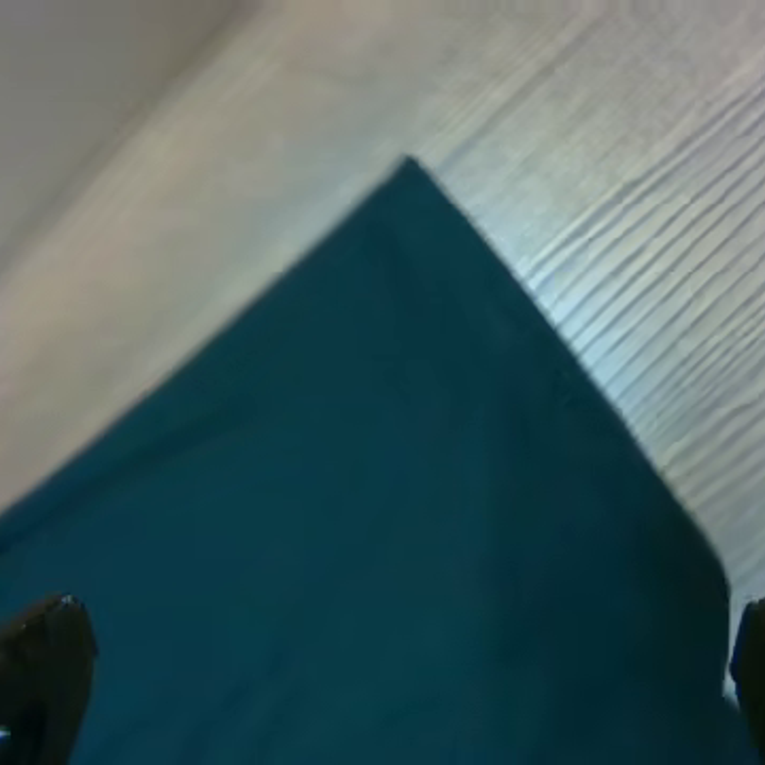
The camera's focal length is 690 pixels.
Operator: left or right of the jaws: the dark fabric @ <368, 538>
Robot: Left.
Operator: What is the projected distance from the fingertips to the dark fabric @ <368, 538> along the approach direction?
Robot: Roughly 26.1 cm.
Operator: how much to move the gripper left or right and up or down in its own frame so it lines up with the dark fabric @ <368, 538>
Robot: 2.8 cm to the left and 18.4 cm down.
